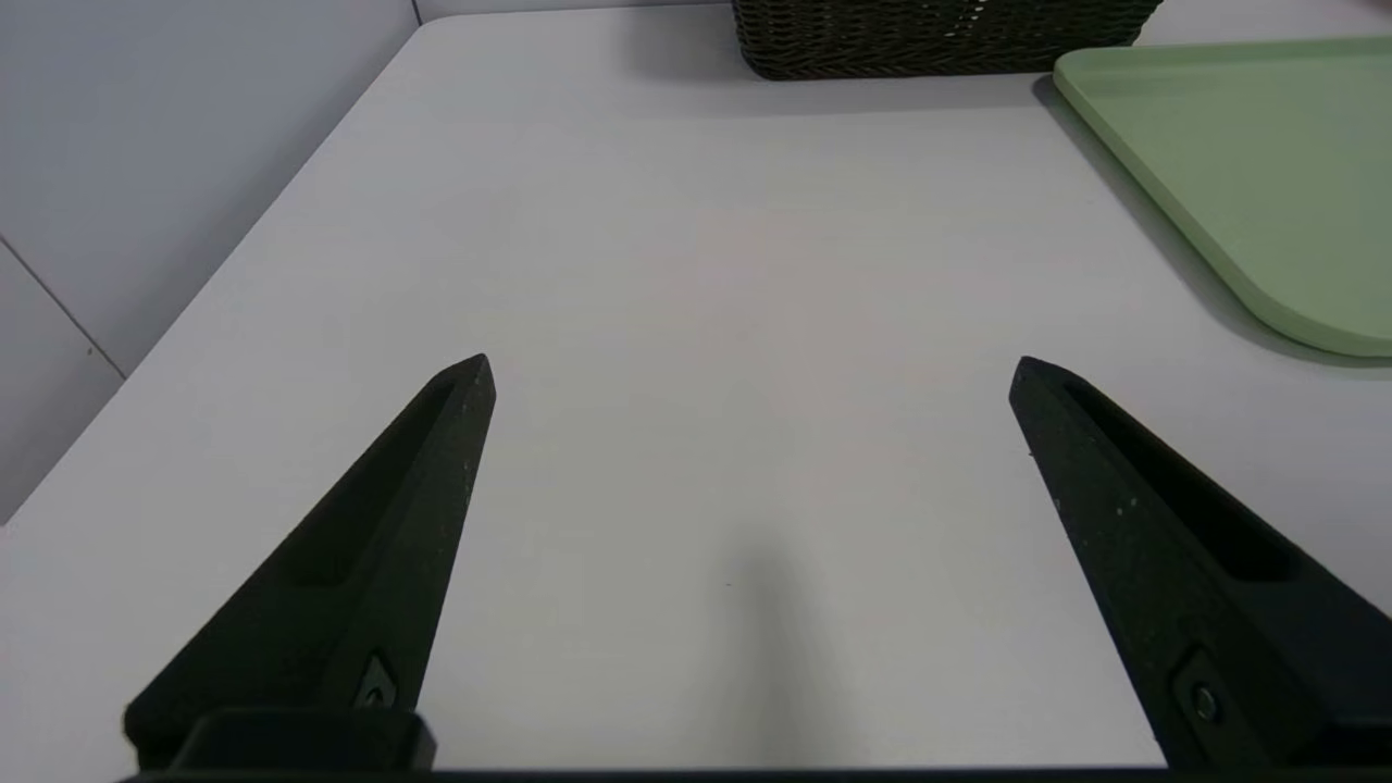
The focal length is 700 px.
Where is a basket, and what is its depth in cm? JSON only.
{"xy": [809, 39], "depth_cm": 42.0}
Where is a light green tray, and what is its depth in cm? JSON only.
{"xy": [1244, 126], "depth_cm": 36.5}
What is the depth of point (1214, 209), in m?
0.313
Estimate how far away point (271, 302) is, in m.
0.300
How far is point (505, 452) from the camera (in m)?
0.234
